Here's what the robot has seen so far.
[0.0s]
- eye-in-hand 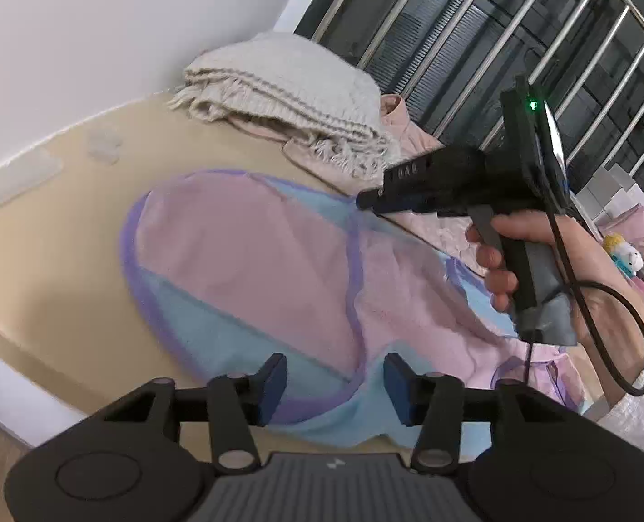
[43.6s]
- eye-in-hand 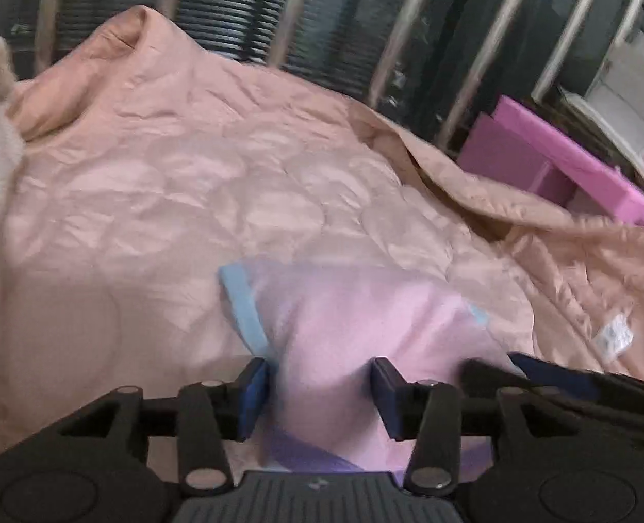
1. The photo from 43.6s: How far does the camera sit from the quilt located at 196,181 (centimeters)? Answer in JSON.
{"estimate_cm": 26.8}
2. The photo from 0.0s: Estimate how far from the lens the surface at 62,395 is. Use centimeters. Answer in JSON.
{"estimate_cm": 11.1}
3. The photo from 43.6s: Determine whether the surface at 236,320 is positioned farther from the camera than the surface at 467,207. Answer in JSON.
{"estimate": false}
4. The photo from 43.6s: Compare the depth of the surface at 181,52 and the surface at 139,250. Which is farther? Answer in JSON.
{"estimate": "surface at 181,52"}
